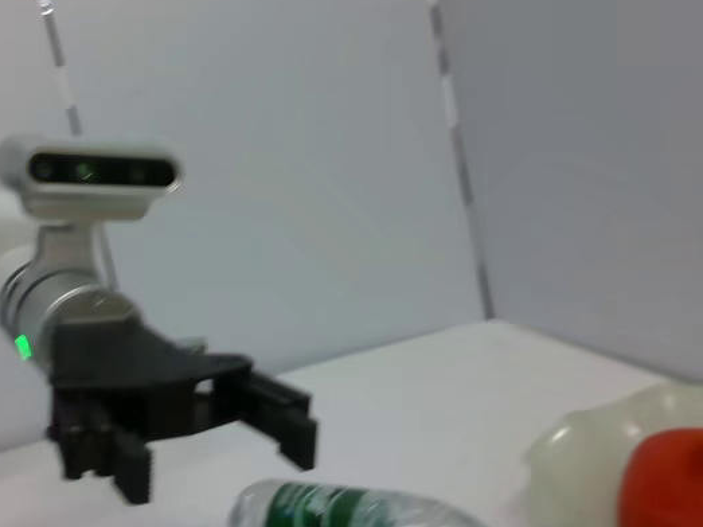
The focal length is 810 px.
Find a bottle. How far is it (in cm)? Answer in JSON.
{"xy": [274, 508], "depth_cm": 45.5}
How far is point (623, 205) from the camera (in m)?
0.685
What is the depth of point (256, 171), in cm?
86.2
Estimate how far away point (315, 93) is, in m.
0.870
